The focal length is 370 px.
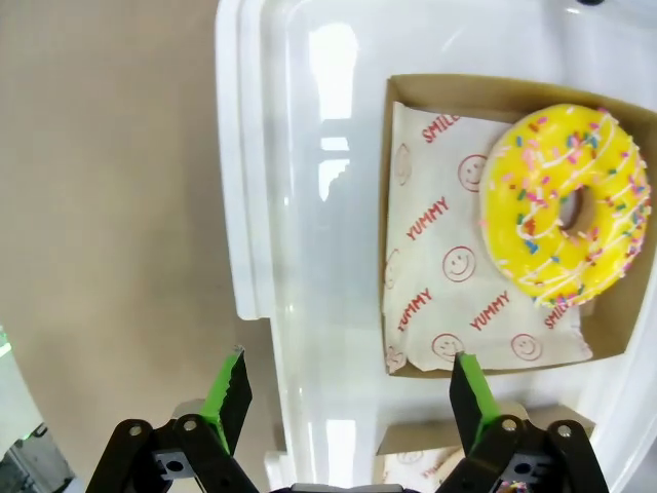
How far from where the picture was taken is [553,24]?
13.0cm

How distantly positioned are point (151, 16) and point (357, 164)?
0.139 meters

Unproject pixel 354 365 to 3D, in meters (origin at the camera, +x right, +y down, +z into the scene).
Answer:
(0.014, 0.061, 0.198)

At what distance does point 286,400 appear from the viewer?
0.639 ft

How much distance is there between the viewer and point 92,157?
0.595 feet

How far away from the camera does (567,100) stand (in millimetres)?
127

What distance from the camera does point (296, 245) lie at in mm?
176

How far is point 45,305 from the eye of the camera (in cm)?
21.9

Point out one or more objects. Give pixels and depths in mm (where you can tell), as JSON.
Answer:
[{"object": "brown cardboard box", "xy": [411, 89], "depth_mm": 138}, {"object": "yellow sprinkled donut", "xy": [565, 205]}]

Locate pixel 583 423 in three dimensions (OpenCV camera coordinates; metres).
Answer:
(0.156, 0.104, 0.174)

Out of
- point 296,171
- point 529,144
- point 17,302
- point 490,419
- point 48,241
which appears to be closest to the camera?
point 490,419

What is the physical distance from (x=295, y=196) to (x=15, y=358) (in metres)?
0.309

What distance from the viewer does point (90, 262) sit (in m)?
0.202

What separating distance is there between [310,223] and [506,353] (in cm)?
11.9

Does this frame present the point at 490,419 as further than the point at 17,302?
No

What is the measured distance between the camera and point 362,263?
0.178m

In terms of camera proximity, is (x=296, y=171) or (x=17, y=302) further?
(x=17, y=302)
